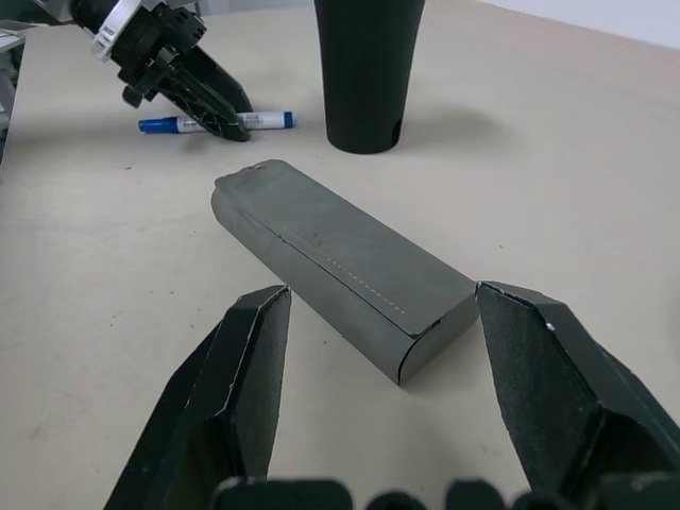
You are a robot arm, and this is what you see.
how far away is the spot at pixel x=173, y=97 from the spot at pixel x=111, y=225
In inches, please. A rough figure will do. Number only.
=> 5
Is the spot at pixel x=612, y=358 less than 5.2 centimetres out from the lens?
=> No.
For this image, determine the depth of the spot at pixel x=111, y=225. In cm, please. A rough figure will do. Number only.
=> 25
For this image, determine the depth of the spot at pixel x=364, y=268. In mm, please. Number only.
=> 176
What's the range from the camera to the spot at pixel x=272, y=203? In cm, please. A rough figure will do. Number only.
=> 21
